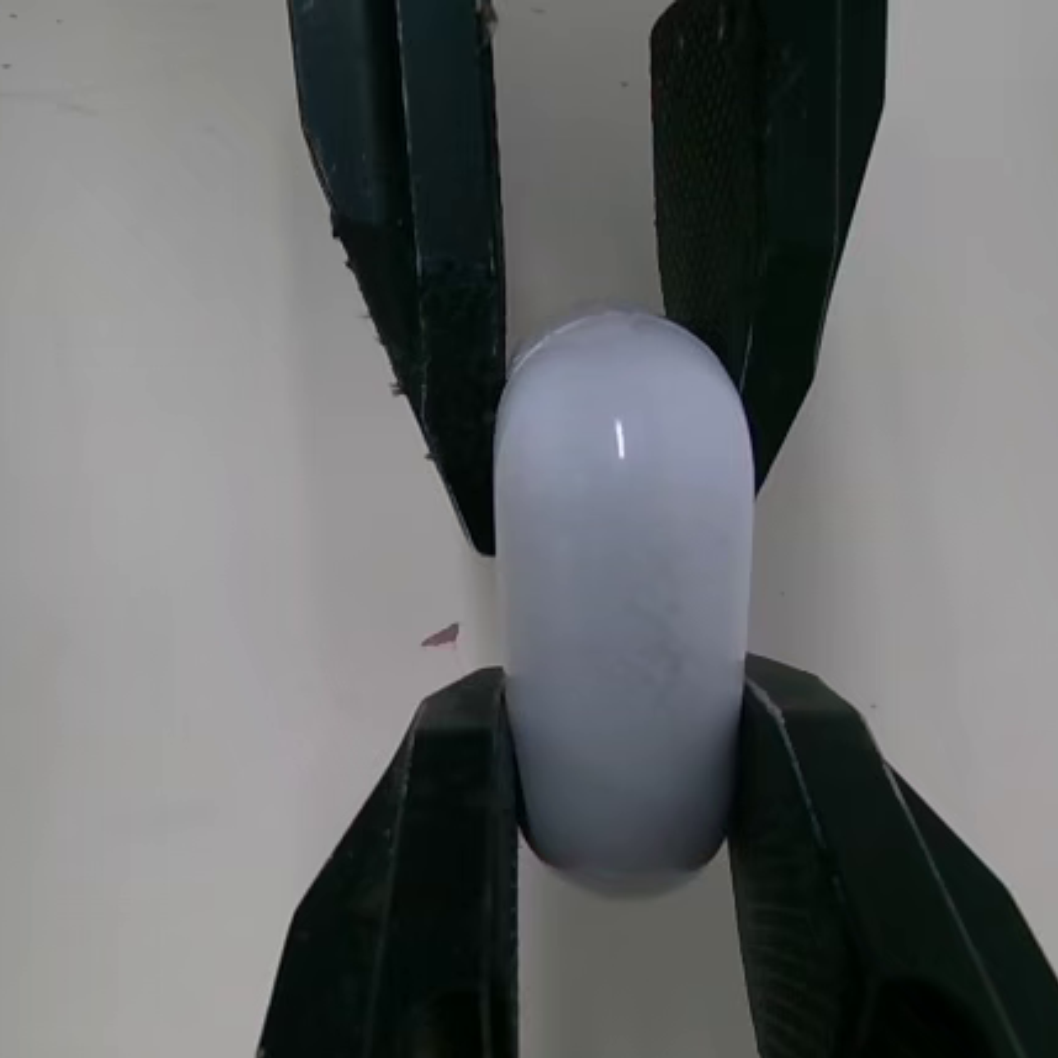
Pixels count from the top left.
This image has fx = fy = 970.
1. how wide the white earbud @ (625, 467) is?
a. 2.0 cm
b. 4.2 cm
a
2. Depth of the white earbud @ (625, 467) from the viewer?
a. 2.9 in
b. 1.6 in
a
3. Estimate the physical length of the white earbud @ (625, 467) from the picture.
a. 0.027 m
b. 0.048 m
b
